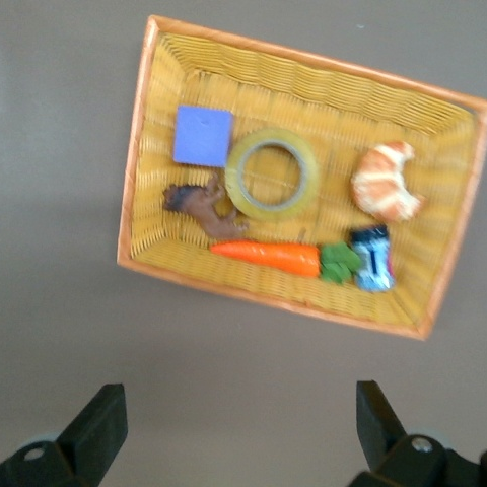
[INFO] the tape seen at (267, 137) L/R of the fingertips: right
[INFO] closer object to fingertips the purple cube seen at (203, 129) vs the yellow basket seen at (345, 107): the purple cube
[INFO] fingertip approach offset of the tape seen at (267, 137): 0.324 m
